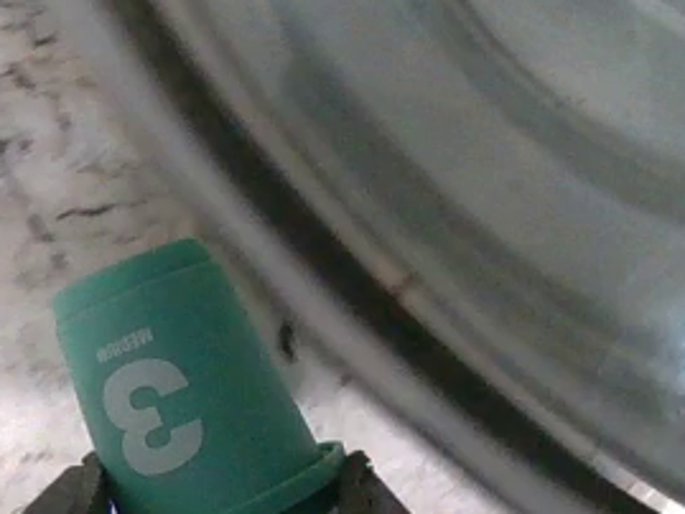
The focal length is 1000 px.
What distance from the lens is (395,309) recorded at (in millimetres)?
155

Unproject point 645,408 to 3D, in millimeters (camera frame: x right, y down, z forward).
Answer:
(51, 26, 174)

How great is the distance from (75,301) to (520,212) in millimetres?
74

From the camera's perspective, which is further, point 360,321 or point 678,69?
point 678,69

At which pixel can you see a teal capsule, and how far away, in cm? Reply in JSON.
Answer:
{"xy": [179, 423], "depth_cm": 13.2}

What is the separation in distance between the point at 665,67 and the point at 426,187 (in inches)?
1.70

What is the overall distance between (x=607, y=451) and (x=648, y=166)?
0.048 metres

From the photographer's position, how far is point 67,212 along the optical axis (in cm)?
16.3

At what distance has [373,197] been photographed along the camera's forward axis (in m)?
0.160

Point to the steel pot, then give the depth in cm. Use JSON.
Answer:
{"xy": [561, 62], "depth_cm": 16.9}

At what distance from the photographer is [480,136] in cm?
16.8

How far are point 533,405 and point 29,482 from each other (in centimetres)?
8.6

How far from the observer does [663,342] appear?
0.176m

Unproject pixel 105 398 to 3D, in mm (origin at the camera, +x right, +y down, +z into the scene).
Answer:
(-33, 20, 136)

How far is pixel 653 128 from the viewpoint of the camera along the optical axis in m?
0.172

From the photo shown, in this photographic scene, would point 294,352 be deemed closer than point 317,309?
No

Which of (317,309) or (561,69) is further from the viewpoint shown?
(561,69)

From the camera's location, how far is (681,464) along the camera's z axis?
0.571ft

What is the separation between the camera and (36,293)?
0.162 m
